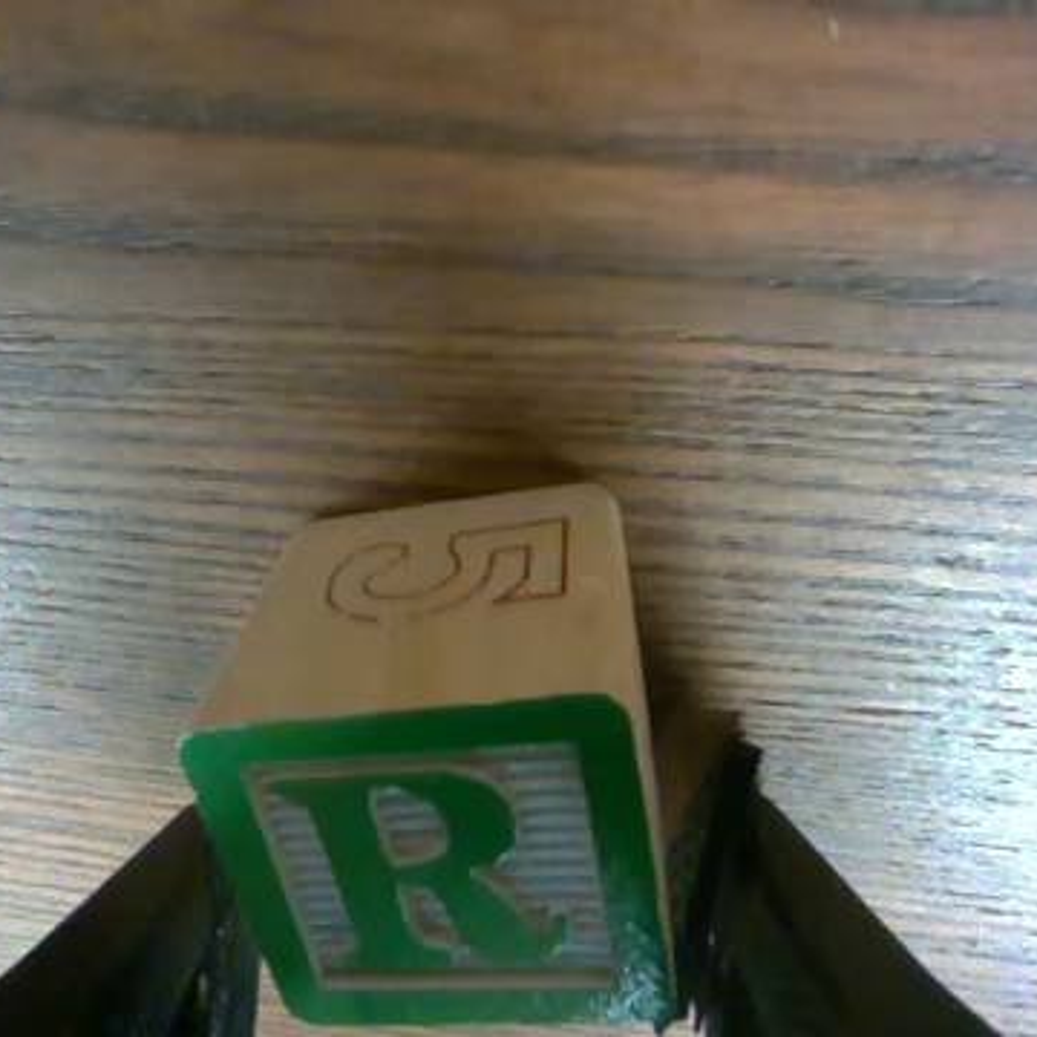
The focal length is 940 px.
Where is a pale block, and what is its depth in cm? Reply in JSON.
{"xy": [419, 764], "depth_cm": 6.4}
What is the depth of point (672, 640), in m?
0.09
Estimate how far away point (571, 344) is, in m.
0.08
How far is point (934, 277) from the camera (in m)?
0.07
